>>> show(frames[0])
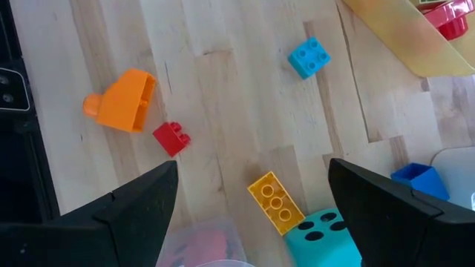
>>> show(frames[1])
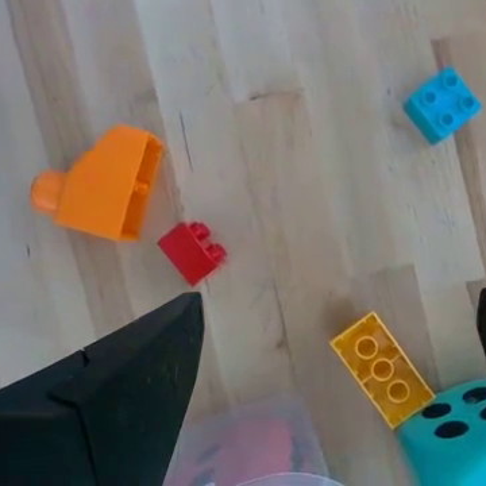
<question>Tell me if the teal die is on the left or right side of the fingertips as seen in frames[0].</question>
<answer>right</answer>
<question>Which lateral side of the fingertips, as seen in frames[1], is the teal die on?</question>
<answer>right</answer>
